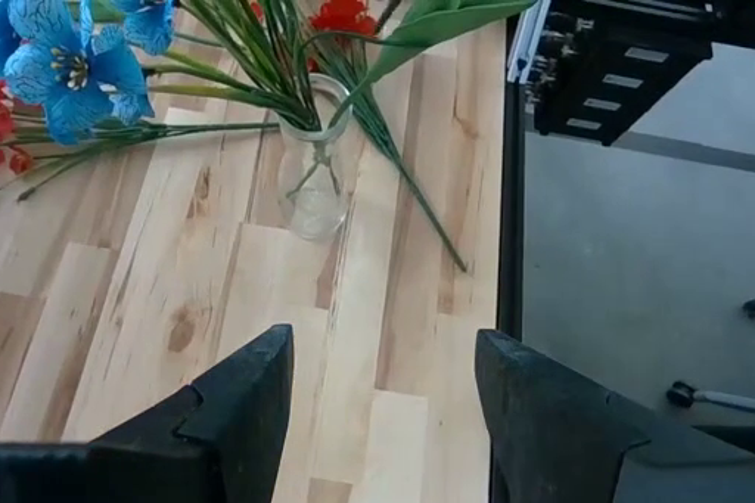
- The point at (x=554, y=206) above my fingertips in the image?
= yes
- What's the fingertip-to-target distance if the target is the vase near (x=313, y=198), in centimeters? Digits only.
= 31.7
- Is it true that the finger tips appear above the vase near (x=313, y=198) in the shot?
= no
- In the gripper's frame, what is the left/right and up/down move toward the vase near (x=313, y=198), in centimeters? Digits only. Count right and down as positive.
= [-4.1, 2.8]
